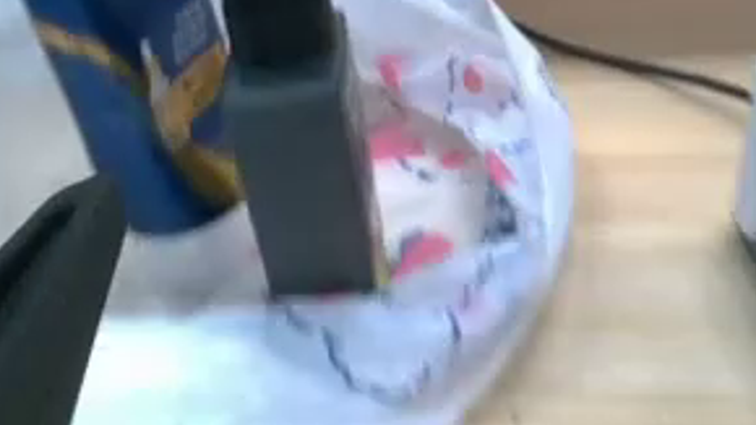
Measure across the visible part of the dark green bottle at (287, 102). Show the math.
True size ≈ 3.8 cm
Edges: (225, 113), (356, 92)
Size in the image = √((356 − 225)² + (113 − 92)²) = 133 px
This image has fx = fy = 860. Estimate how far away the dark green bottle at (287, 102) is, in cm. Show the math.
Depth = focal length × true size / size in the image = 860 × 3.8 / 133 = 24.6 cm
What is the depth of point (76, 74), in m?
0.277
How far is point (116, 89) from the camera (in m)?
0.282
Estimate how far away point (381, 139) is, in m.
0.406
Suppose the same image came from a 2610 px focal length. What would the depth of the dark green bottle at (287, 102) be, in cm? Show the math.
Depth = focal length × true size / size in the image = 2610 × 3.8 / 133 = 74.6 cm
